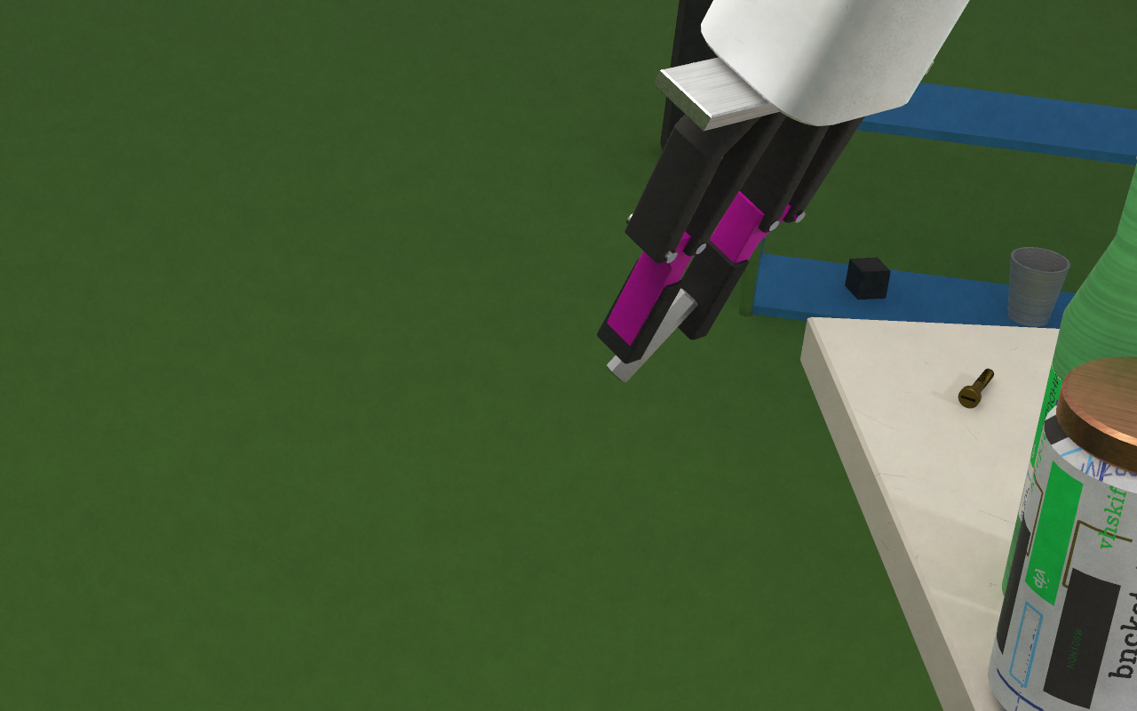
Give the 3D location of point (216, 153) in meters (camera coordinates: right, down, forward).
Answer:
(-0.472, -0.271, 3.152)

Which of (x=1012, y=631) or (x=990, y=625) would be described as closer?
(x=1012, y=631)

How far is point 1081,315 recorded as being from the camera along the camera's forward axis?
990mm

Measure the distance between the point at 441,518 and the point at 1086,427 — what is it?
1.525 meters

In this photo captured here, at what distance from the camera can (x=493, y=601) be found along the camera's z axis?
7.438 feet

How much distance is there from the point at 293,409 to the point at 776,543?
1.802 ft

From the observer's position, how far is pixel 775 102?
2.335 ft

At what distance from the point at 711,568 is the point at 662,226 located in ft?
5.385

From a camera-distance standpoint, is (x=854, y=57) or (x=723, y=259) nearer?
(x=854, y=57)

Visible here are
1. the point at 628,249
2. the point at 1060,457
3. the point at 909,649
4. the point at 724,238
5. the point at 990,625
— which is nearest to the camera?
the point at 724,238

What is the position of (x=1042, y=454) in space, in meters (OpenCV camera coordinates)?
(0.189, 0.039, 0.936)

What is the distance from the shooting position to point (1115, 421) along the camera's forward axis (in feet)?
2.975

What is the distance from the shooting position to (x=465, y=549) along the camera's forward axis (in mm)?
2344

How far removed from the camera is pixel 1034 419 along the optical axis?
1.217m

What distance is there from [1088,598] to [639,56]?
279.3 cm

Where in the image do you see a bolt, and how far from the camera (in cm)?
(974, 391), 121.5 cm

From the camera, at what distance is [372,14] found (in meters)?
3.700

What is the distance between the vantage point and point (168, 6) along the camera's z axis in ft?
11.924
